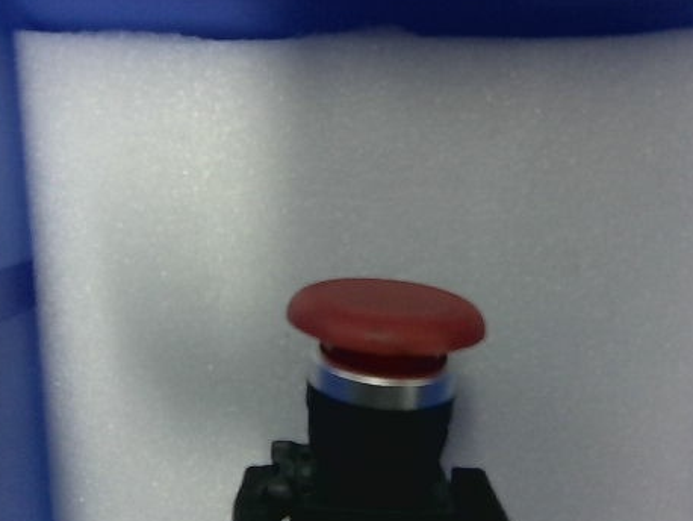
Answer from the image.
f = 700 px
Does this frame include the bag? no
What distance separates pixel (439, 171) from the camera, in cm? Looks like 16.7 centimetres.
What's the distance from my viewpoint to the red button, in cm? About 14.1 centimetres from the camera.
